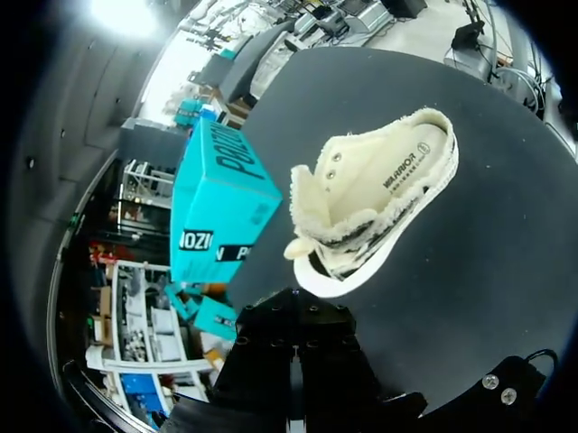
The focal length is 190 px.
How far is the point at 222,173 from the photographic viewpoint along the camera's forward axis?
29.0 cm

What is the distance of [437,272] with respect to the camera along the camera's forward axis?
156 millimetres

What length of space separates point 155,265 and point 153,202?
1.723 metres

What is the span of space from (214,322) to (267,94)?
1.480m

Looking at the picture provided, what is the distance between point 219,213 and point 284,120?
0.273 m

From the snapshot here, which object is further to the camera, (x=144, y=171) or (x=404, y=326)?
(x=144, y=171)

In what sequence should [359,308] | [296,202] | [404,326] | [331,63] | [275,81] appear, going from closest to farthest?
1. [296,202]
2. [404,326]
3. [359,308]
4. [331,63]
5. [275,81]

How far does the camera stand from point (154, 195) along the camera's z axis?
2877mm

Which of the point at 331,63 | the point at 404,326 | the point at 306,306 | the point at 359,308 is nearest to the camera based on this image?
the point at 306,306

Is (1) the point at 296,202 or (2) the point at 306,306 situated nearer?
(2) the point at 306,306

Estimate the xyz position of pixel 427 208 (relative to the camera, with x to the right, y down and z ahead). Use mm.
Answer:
(148, -15, 175)

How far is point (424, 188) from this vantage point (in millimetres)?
118

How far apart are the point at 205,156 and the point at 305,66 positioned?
0.382 metres

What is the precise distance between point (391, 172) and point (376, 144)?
3.7cm

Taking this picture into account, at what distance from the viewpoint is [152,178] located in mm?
2718

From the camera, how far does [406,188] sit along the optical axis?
172 mm

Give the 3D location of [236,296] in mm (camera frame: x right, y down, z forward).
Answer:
(-145, 185, 435)

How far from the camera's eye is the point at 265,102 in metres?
0.520

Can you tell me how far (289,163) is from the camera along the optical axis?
0.367 meters

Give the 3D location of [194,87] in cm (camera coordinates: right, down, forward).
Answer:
(-248.6, -334.4, 340.1)

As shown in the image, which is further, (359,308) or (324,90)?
(324,90)

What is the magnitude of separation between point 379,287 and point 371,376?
0.173 m

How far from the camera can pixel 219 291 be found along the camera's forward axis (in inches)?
59.41
